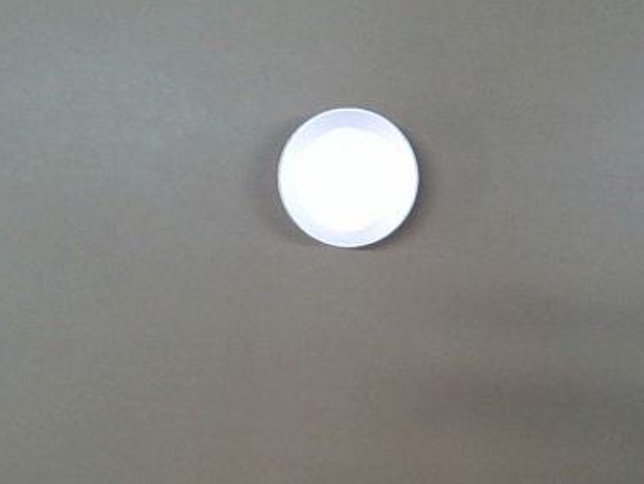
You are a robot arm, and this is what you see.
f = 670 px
> Pixel (x=486, y=398) is less than 1.1 m from camera, true?
A) No
B) Yes
B)
> How far is pixel (x=579, y=267) from where the picture was taken?
A) 0.923 m
B) 0.421 m
C) 0.624 m
D) 1.367 m
C)
> Checking: how far is pixel (x=44, y=325) from my camera right now?
A) 0.423 m
B) 1.021 m
C) 0.657 m
D) 0.272 m
C)
